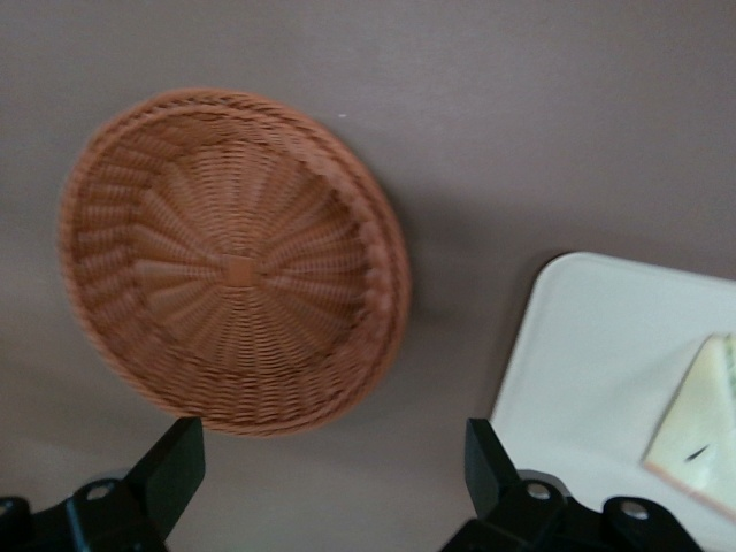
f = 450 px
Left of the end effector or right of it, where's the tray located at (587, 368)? Right
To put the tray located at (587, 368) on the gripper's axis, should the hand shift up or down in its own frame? Down
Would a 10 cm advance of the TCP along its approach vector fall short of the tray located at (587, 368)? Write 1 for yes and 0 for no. 1
